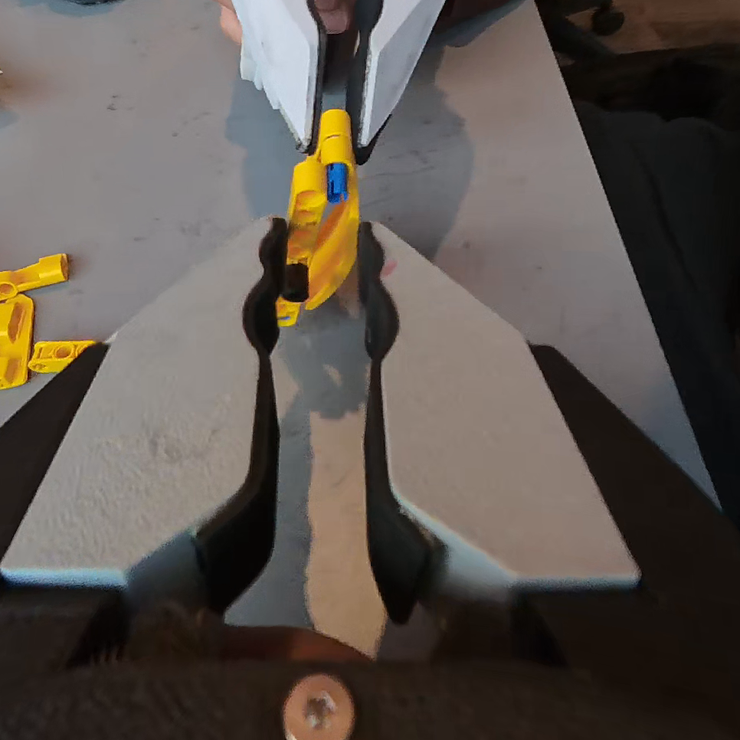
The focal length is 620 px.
the grey table located at 106,122 distance from lens = 0.261 m
less depth (the blue pin located at 335,179 vs point 270,116) = the blue pin located at 335,179
point 611,83 range from camera = 0.658 m
point 520,429 distance to camera = 0.084 m
farther target (point 450,301, point 305,269) = point 305,269
Euclidean the blue pin located at 335,179–the grey table located at 106,122 = 0.182 m
dist point 520,429 to point 305,269 = 0.071 m
